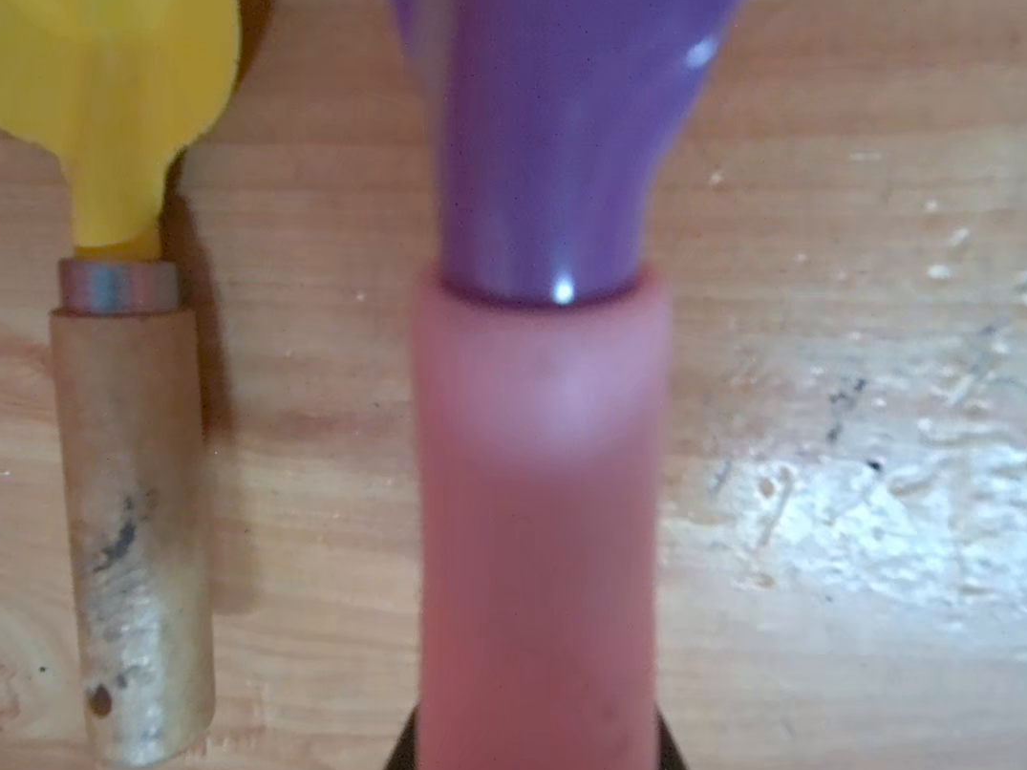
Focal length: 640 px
### Need the wooden handle located at 128,379's length. Measure in mm. Roughly is fine. Format: JSON
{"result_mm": 79}

